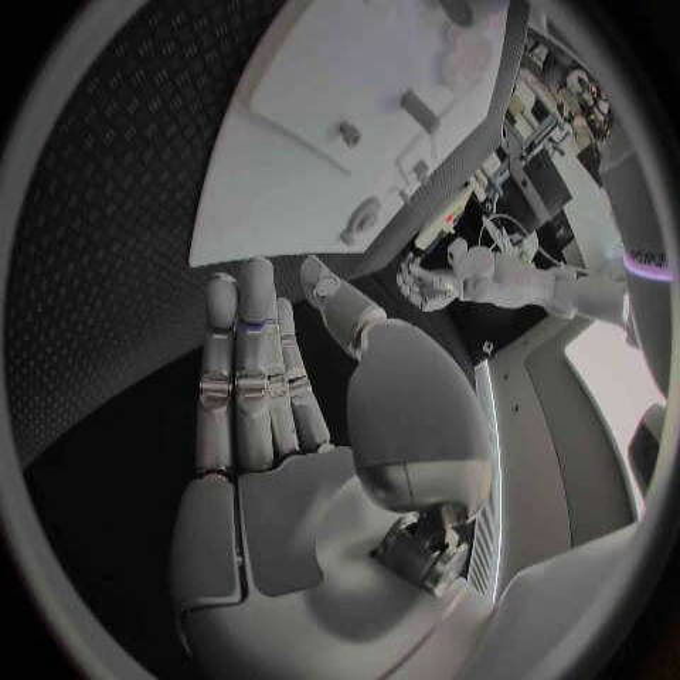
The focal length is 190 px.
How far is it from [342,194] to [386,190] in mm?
102

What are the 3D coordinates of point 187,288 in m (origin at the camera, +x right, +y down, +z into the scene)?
(-0.137, -0.038, 0.145)

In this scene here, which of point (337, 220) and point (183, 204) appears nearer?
point (183, 204)

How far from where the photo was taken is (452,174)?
392mm

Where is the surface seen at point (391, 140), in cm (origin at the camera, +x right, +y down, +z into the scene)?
(6.6, -18.1, 16.8)

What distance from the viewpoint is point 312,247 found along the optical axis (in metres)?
0.256

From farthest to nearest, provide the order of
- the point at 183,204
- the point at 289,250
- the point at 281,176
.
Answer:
the point at 289,250
the point at 281,176
the point at 183,204

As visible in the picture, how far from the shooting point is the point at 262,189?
0.423 ft

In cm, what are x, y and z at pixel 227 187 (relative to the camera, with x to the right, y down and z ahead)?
(-7.5, -8.5, 10.6)

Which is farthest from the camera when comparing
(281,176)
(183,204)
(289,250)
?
(289,250)

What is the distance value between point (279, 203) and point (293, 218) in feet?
0.102

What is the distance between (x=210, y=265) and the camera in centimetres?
15.2

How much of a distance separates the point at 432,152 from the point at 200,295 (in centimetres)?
37.7

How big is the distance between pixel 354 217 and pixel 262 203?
16.1 centimetres

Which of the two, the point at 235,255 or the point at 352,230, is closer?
the point at 235,255

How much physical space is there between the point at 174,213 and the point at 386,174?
25.0 centimetres

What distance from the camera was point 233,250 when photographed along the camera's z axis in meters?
0.157

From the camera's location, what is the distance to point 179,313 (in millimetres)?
156

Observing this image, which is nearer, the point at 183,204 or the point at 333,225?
the point at 183,204

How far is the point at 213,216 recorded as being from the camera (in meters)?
0.115

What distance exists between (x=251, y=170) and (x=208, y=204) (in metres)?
0.036

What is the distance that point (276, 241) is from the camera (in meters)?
0.195

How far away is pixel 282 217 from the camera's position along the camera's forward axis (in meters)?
0.171
